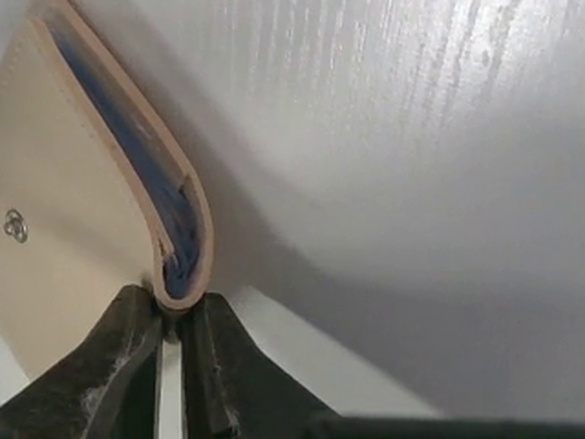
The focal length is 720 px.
Distance of the spot at <287, 97> relative to the spot at <401, 28>? Give it in mm. Digits only.
26

What is the true 3D distance from the spot at <357, 247> to the spot at <68, 255>? Give it in mm. Digits only.
63

For the spot at <68, 255> and the spot at <287, 97>, whose distance to the camera is larger?
spot at <68, 255>

Any idea how far the spot at <105, 4> is from the spot at <472, 97>? Give it in mm. Digits only.
80

Which of the spot at <176, 150> or the spot at <472, 97> is the shorter distance from the camera?
spot at <472, 97>

